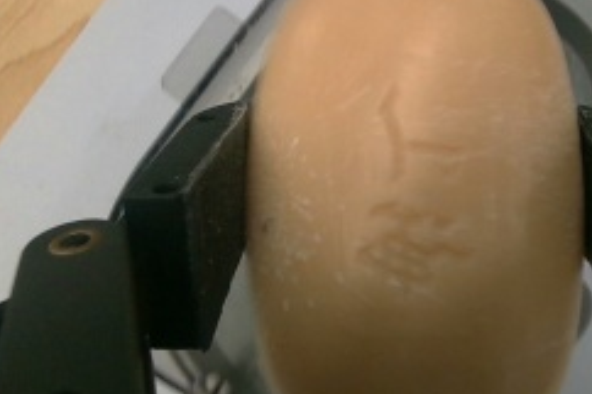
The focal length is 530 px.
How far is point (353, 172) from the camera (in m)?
0.082
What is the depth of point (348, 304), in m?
0.080
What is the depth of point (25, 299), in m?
0.062
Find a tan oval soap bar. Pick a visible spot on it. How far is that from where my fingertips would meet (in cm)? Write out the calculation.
Where the fingertips would meet: at (398, 131), depth ≈ 10.8 cm
Tan oval soap bar: at (414, 179), depth ≈ 8.1 cm
Forward = object depth - fingertip depth = 8.1 - 10.8 = -2.7 cm
Right of the fingertips ≈ 0.1 cm
Down from the fingertips ≈ 0.8 cm
Straight-line distance = √(forward² + right² + down²) = √((-2.7)² + 0.1² + 0.8²) = 2.8 cm
